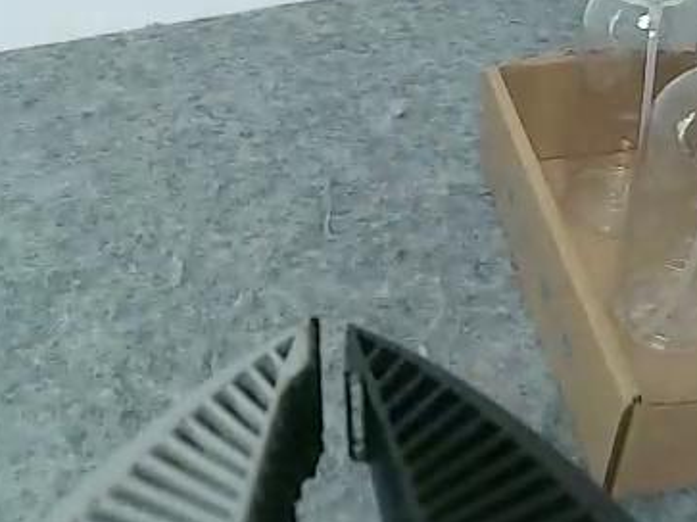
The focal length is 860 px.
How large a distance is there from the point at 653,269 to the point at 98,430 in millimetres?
183

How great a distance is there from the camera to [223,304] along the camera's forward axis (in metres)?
0.319

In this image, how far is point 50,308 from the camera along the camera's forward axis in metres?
0.325

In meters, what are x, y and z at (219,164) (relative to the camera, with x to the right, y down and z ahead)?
(-0.055, -0.042, 0.375)

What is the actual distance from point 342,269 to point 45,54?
22.3 centimetres

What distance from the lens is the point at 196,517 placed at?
0.304ft

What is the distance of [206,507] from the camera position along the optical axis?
9.4cm

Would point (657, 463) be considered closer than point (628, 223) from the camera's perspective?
Yes

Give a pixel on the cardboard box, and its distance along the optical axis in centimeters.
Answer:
[563, 242], 25.3 centimeters

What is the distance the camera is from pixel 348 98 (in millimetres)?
401

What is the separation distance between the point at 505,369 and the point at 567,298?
4.4 centimetres

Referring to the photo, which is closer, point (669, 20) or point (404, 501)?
point (404, 501)

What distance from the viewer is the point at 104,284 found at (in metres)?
0.331

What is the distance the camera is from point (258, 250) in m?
0.336

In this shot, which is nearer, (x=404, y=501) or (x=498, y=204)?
(x=404, y=501)

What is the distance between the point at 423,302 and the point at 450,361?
0.093 ft

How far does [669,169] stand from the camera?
0.236m

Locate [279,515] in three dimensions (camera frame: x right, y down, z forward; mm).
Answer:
(-8, 30, 106)
